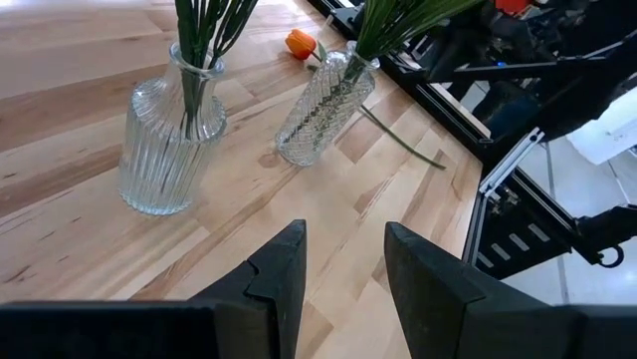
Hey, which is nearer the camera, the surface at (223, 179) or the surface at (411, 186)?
surface at (223, 179)
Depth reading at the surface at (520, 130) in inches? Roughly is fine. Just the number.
23
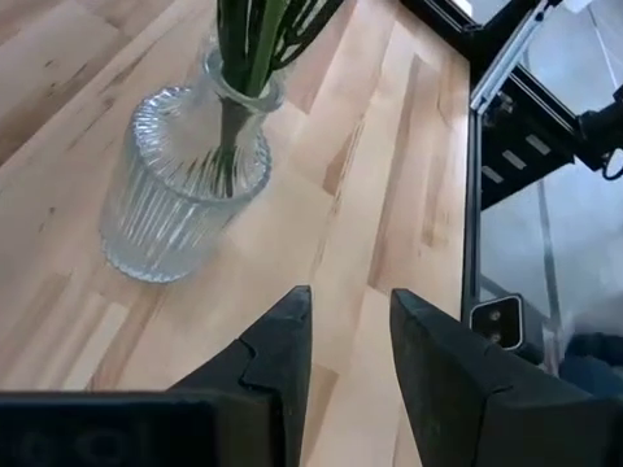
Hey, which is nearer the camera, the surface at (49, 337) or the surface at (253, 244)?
surface at (49, 337)
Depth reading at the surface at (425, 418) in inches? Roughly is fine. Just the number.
3
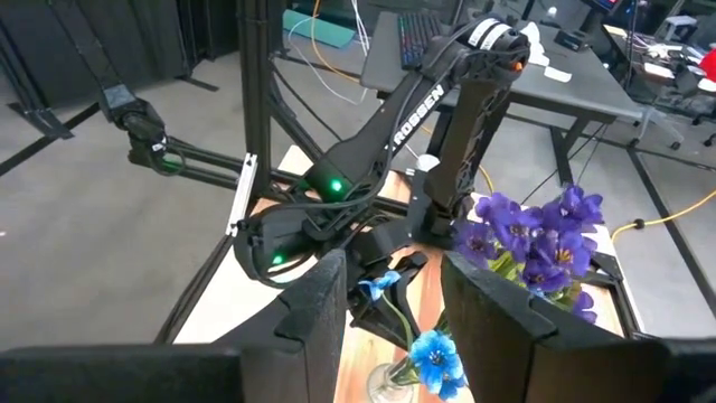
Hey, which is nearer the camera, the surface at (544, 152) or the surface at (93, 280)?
surface at (93, 280)
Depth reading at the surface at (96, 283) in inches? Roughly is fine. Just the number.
54
